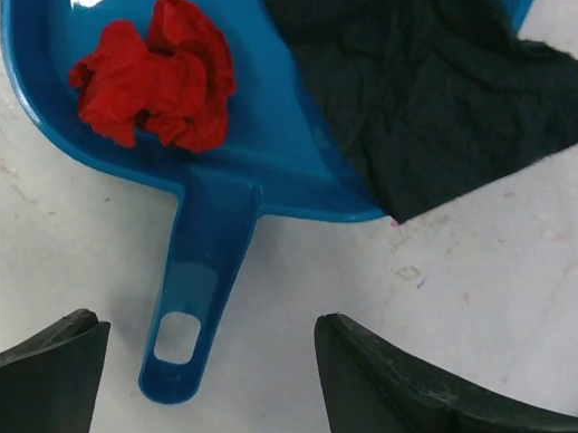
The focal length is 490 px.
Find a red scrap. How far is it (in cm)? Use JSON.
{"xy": [156, 86], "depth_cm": 10.1}
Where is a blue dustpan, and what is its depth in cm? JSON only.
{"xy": [278, 173], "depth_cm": 13.9}
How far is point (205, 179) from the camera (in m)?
0.13
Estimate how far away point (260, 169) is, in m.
0.14
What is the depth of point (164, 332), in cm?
16.9
